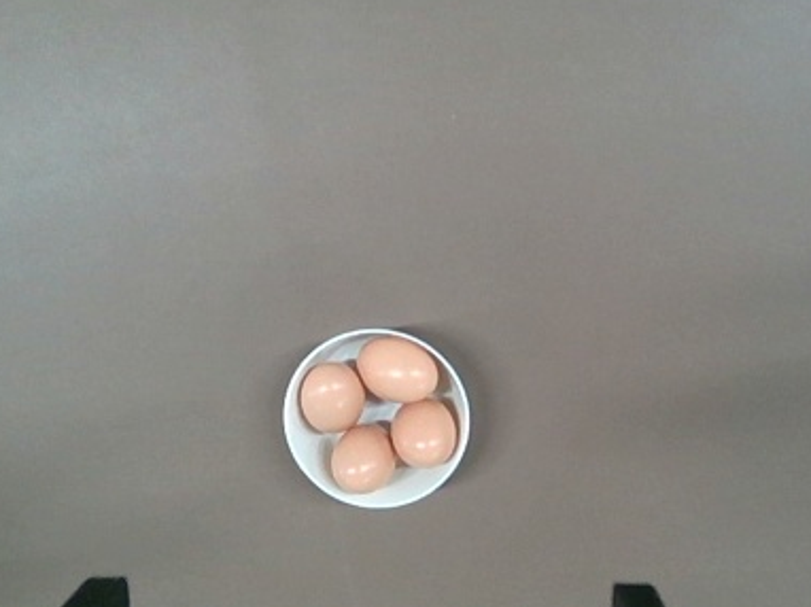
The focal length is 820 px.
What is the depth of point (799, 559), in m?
0.579
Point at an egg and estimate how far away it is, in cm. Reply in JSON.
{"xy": [330, 393], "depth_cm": 52.4}
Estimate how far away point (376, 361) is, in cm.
52.5
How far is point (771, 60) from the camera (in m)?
0.526
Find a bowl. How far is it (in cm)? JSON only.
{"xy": [311, 446], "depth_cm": 54.7}
